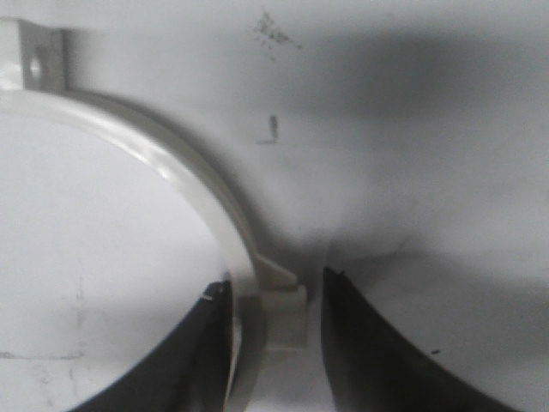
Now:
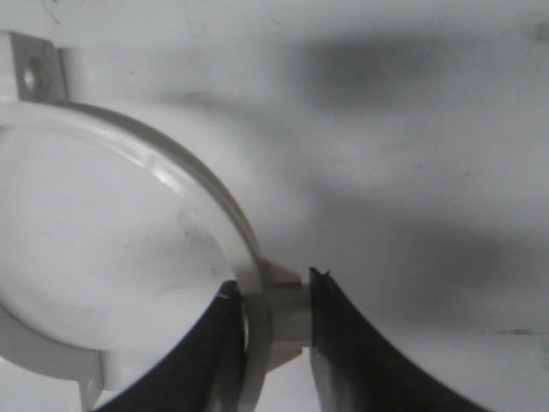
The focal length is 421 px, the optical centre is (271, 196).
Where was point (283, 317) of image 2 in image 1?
moved
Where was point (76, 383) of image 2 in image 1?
out of view
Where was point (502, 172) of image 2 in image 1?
out of view
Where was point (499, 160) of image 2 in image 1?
out of view
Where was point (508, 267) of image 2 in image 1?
out of view
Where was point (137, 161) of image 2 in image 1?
moved
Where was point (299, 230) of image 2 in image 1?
out of view
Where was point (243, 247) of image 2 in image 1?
moved
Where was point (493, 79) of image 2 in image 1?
out of view
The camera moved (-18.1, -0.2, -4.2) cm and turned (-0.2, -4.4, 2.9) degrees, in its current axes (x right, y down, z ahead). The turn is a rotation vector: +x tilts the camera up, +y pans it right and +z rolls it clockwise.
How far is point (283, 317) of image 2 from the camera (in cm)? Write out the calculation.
In image 1: it moved, so can't triangulate
Estimated depth ≈ 10.9 cm
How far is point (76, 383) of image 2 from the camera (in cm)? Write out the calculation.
In image 1: out of view, so can't triangulate
Estimated depth ≈ 17.5 cm
